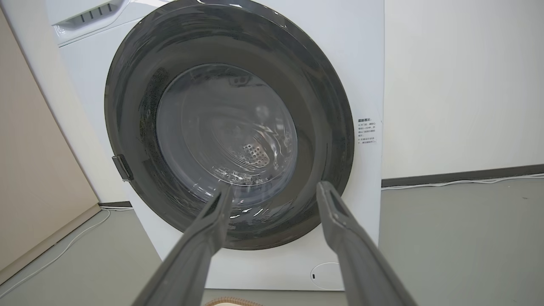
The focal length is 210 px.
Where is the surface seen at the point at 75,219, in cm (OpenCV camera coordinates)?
(-114.6, 29.4, 116.3)

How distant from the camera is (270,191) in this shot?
44.3 centimetres

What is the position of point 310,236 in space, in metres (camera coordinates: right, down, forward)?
(0.095, 0.168, 0.516)

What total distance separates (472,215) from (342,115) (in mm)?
800

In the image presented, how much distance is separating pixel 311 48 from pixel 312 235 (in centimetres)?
40.5

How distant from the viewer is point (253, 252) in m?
0.54

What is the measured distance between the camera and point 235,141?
44.3 cm

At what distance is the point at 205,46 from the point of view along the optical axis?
1.062ft

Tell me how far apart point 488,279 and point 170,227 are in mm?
859

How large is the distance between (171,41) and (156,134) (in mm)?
199

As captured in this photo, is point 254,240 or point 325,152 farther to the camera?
point 254,240

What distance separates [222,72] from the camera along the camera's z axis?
355mm

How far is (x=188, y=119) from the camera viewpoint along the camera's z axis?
0.43 metres

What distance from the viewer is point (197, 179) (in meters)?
0.49

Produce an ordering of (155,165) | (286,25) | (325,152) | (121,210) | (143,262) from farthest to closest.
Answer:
1. (121,210)
2. (143,262)
3. (155,165)
4. (325,152)
5. (286,25)

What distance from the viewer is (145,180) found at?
47.7 cm

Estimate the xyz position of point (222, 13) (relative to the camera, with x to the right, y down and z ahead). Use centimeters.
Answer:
(-7.2, -22.6, 29.8)

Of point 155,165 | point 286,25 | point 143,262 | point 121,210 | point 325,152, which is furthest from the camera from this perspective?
point 121,210

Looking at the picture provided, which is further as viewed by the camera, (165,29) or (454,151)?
(454,151)

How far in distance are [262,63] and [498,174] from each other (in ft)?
3.98

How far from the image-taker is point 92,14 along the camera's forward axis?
0.37 m

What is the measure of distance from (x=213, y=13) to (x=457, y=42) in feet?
3.00

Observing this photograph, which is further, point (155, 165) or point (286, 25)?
point (155, 165)
